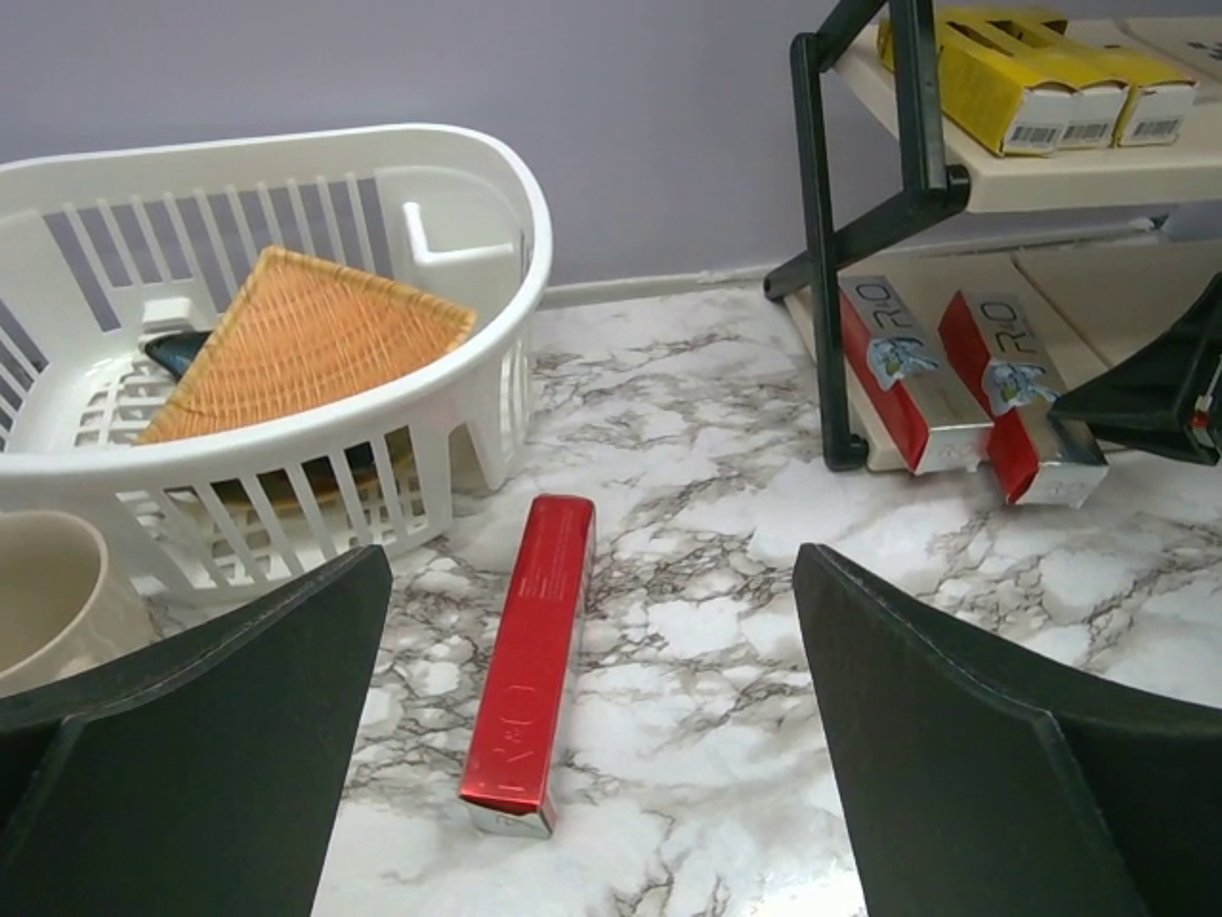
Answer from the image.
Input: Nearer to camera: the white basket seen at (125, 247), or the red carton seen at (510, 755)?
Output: red carton
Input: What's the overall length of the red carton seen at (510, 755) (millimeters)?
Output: 191
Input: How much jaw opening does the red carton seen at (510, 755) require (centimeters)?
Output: 4.3
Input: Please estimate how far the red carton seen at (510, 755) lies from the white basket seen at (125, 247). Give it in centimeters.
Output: 49.0
